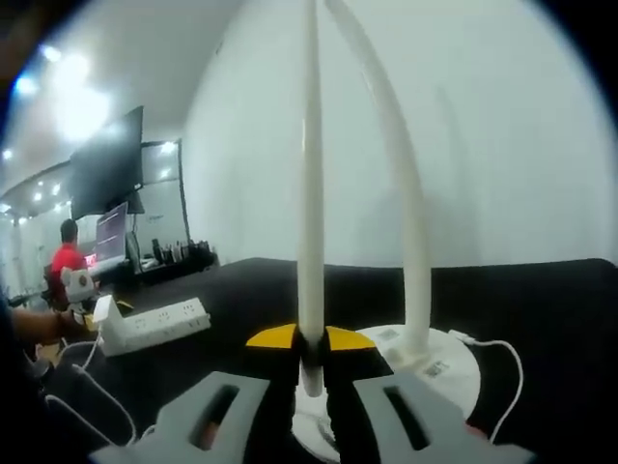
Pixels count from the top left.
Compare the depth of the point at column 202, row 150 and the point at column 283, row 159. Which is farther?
point at column 202, row 150
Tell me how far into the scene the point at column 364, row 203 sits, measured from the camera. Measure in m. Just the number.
0.451
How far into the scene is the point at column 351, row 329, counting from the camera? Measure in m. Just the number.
0.210
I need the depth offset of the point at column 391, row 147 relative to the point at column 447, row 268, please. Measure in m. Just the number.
-0.194
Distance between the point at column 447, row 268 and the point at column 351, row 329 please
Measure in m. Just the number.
0.225
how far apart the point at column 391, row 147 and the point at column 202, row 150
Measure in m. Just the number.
1.686
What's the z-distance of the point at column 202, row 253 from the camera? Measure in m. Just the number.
1.361
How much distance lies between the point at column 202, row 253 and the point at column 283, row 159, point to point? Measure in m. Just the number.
1.096
